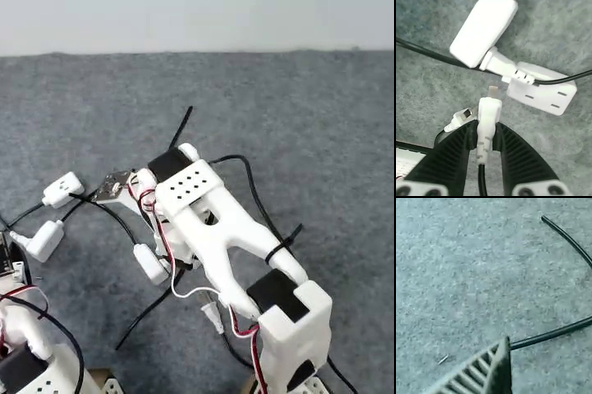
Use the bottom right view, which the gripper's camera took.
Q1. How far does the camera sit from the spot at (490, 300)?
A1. Roughly 28.3 centimetres

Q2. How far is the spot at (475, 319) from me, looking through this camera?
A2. Roughly 27.9 centimetres

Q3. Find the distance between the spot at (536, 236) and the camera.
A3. Roughly 30.2 centimetres

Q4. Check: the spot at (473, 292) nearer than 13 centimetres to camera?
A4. No

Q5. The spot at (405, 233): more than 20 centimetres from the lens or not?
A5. Yes

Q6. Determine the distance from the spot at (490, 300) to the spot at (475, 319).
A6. Roughly 1.8 centimetres

